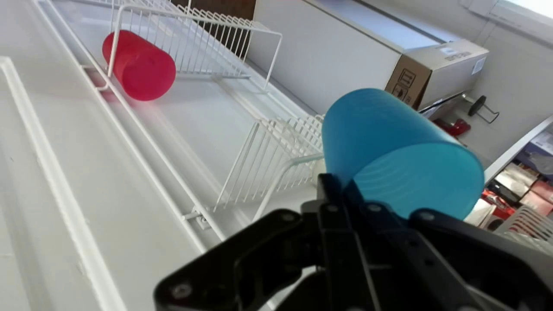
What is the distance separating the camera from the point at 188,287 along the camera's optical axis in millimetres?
85

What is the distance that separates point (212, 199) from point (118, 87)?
23.5 cm

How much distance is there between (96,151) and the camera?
33.9 centimetres

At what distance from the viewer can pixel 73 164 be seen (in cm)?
31.3

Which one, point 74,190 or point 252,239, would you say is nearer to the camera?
point 252,239

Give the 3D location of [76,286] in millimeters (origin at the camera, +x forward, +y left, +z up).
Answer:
(230, 146, -94)

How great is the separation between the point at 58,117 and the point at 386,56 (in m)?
0.958

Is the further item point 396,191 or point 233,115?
point 233,115

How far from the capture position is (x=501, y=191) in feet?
3.165

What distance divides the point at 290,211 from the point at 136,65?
36.4cm

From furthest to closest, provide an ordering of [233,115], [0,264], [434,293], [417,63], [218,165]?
1. [417,63]
2. [233,115]
3. [218,165]
4. [0,264]
5. [434,293]

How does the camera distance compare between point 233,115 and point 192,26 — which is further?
point 192,26

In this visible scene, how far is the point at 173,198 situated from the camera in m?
0.323

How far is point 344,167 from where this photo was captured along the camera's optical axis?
16.0 cm

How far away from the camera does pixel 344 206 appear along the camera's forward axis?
5.17 inches

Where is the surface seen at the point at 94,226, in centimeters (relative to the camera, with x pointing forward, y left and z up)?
(26.7, 15.5, -5.9)

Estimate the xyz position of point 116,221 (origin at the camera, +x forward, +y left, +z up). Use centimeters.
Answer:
(27.9, 14.2, -5.6)

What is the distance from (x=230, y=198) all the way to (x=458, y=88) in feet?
3.647

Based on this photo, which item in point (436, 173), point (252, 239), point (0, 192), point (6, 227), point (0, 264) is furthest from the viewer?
point (0, 192)

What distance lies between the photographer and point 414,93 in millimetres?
992

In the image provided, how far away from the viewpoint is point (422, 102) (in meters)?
1.002

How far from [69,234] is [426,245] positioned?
0.897ft

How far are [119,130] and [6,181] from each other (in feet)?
0.408
